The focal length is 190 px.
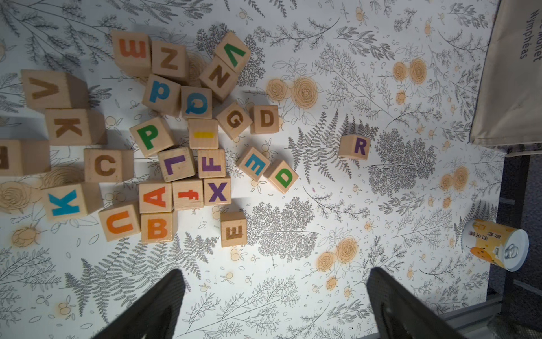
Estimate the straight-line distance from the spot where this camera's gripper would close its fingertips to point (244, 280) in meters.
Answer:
0.20

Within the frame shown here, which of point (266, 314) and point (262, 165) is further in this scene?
point (266, 314)

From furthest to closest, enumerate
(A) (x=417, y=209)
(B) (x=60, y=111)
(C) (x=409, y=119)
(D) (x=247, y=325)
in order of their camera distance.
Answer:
(A) (x=417, y=209) > (C) (x=409, y=119) > (D) (x=247, y=325) > (B) (x=60, y=111)

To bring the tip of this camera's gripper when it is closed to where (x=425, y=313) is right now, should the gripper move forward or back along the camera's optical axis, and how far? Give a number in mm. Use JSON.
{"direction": "back", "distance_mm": 33}

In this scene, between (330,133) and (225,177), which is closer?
(225,177)

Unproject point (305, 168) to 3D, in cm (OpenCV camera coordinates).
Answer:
(4.6, 0.0, 27.6)

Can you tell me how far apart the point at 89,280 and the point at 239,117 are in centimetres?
23.7

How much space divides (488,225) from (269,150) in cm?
45.9

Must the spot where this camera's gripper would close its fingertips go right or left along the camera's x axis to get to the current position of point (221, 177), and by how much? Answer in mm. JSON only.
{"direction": "left", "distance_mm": 59}

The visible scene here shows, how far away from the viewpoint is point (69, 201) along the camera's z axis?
0.17 m

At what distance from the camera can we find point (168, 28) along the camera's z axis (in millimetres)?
211

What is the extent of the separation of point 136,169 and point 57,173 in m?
0.07

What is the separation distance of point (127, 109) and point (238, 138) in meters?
0.12

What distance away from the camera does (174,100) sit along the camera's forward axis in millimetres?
193

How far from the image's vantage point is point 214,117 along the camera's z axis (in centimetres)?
23.3

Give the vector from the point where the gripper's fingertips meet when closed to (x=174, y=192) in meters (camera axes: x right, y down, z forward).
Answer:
(-0.104, -0.027, 0.105)

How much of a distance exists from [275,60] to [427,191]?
348mm

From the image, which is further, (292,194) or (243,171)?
(292,194)

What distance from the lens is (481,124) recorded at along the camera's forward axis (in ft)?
1.22

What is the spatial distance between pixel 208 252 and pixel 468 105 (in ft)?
1.72

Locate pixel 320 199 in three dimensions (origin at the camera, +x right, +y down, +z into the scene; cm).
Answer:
(7.1, 4.4, 28.8)

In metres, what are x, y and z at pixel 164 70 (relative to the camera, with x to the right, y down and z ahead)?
(-0.108, -0.090, 0.188)

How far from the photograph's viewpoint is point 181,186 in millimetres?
202

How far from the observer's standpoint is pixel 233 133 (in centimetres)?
21.2

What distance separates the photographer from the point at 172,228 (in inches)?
8.10

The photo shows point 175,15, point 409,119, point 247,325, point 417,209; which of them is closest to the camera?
point 175,15

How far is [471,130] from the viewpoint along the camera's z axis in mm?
373
